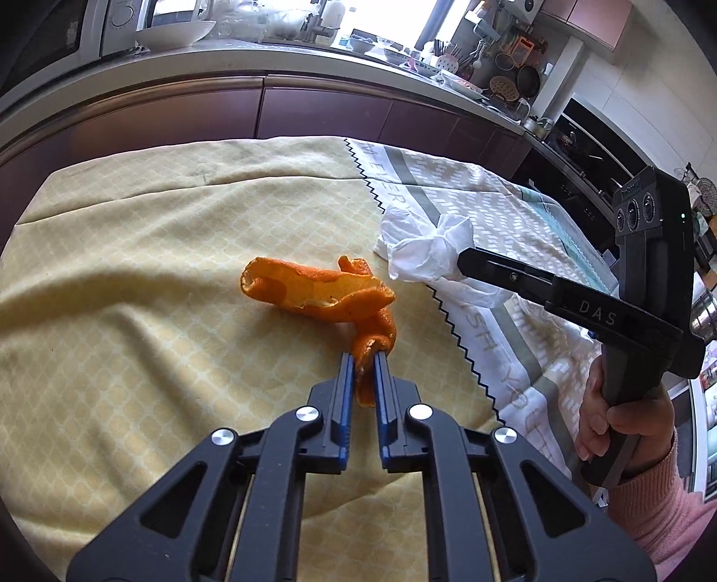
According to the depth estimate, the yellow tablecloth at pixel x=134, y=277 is 11.4 centimeters from the camera.
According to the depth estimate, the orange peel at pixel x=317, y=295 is 13.7 centimeters from the camera.
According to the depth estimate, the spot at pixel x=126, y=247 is 12.3 centimeters from the camera.
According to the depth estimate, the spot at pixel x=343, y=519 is 9.0 centimeters from the camera.
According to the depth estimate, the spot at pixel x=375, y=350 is 12.1 centimeters from the camera.
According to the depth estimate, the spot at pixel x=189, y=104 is 30.6 centimeters from the camera.
